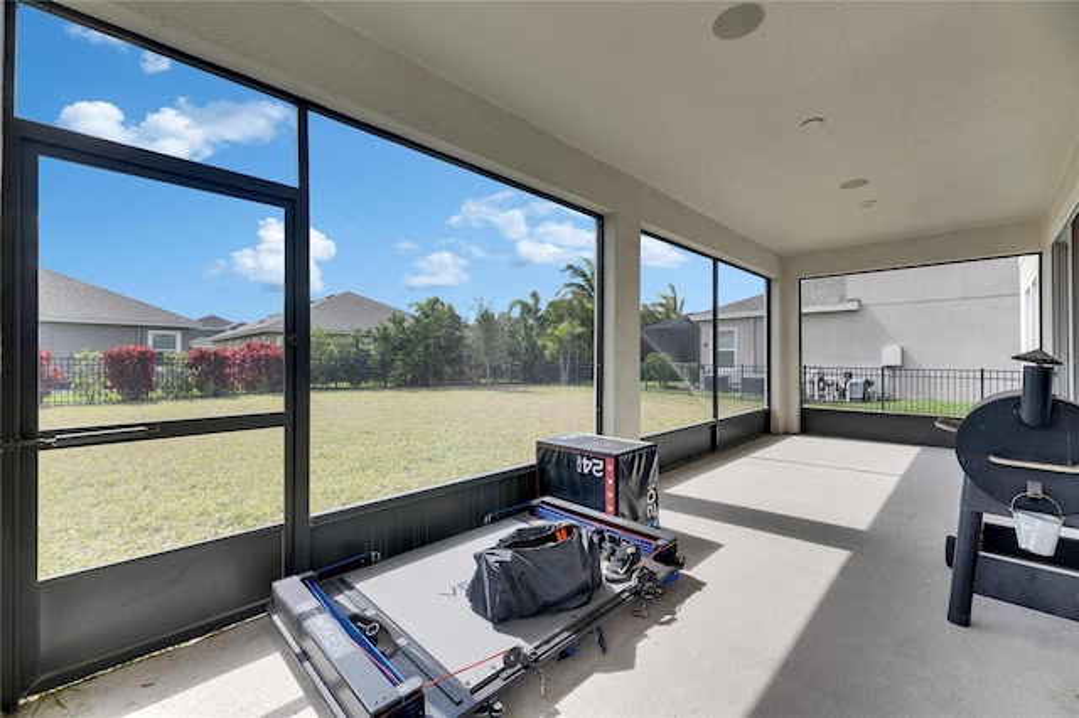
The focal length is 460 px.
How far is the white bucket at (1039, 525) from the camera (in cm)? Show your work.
Opposite edges: (1042, 494), (1042, 557)
Real size ≈ 26.4 cm
Size in pixels = 557 - 494 = 63 px
Distance = focal length * real size / size in pixels = 460 * 26.4 / 63 = 192.8 cm
